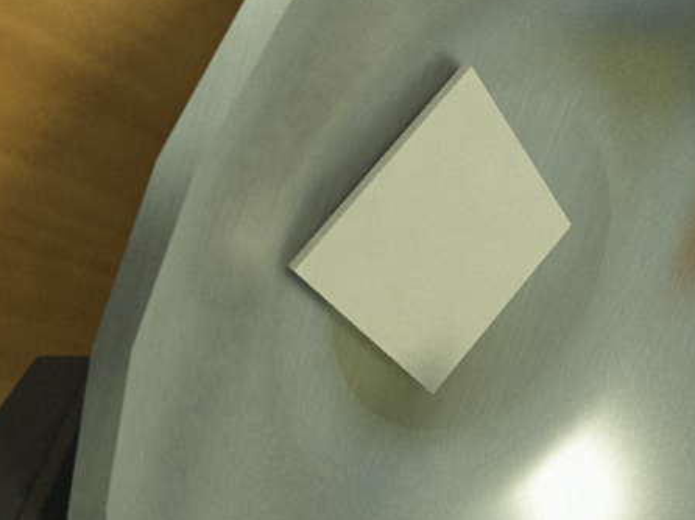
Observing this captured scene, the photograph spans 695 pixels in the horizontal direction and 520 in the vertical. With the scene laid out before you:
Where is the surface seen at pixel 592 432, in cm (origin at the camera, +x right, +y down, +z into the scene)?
(5.9, 4.2, 15.6)

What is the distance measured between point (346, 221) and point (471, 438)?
6.9 cm

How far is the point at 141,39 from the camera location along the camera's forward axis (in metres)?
0.082

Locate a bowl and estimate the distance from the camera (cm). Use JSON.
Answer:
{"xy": [597, 352], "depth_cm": 15.7}

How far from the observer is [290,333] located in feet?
0.351

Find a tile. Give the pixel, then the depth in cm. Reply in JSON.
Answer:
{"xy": [437, 234], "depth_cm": 11.3}

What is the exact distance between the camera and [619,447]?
156 millimetres

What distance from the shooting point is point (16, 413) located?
0.064m

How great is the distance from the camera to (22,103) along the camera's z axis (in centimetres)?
7.8

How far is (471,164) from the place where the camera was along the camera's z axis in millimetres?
111

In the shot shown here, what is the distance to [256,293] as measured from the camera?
9.4 centimetres

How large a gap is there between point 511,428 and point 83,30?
125 mm

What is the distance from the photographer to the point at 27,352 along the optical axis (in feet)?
0.294

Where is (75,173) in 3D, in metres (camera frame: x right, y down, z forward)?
(-0.038, -0.012, 0.084)
